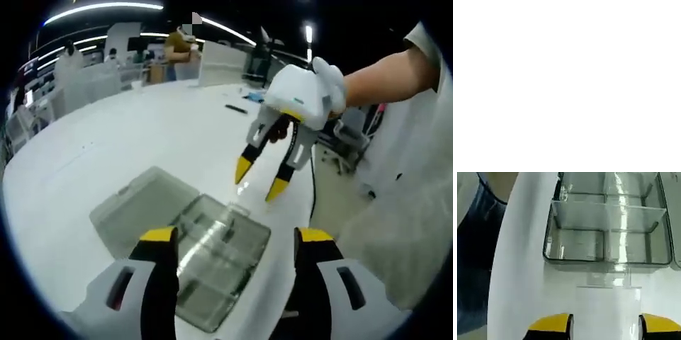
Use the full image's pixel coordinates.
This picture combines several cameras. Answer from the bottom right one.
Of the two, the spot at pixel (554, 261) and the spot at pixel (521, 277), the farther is the spot at pixel (521, 277).
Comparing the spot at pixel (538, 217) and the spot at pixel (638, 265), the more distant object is the spot at pixel (538, 217).
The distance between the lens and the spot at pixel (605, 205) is 15.1 cm.
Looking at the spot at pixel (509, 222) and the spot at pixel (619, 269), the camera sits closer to the spot at pixel (619, 269).
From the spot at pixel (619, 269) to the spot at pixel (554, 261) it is 5.5 cm.
